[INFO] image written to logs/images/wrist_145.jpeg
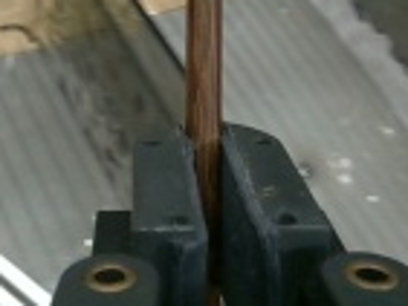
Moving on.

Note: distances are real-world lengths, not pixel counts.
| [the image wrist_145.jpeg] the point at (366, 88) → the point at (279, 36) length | 0.056 metres. |
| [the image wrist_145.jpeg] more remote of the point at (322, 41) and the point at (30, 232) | The point at (322, 41). |
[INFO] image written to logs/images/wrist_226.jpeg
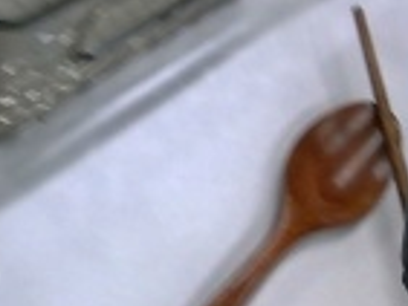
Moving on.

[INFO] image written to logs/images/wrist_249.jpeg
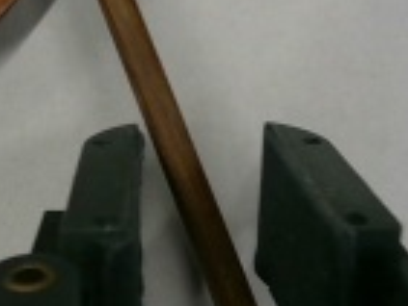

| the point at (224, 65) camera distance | 0.123 metres. |
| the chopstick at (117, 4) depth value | 0.101 metres. |
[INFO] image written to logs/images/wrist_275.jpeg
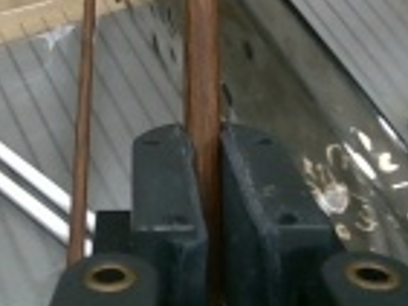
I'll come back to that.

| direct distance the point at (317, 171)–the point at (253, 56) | 0.044 metres. |
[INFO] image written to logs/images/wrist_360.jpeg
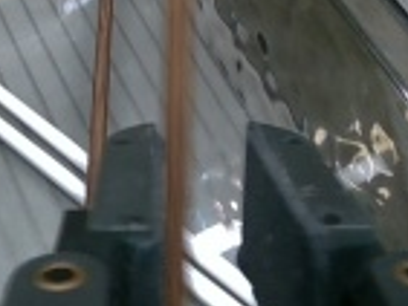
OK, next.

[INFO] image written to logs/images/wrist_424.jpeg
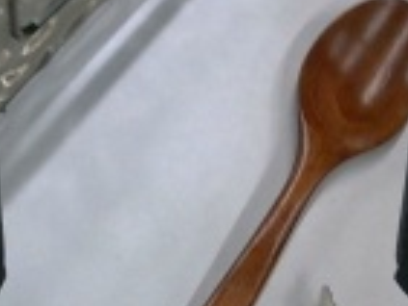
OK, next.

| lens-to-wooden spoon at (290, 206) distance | 0.205 metres. |
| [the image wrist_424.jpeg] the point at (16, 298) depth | 0.183 metres. |
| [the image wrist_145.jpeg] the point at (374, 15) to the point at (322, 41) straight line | 0.031 metres. |
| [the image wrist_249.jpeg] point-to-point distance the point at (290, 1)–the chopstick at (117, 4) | 0.042 metres. |
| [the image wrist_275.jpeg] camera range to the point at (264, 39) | 0.204 metres. |
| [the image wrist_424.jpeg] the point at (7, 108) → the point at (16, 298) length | 0.062 metres. |
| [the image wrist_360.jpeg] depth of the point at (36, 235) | 0.201 metres. |
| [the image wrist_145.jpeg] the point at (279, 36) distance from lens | 0.353 metres. |
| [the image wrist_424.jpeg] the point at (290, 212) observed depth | 0.205 metres. |
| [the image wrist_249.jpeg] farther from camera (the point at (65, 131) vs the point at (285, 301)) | The point at (65, 131). |
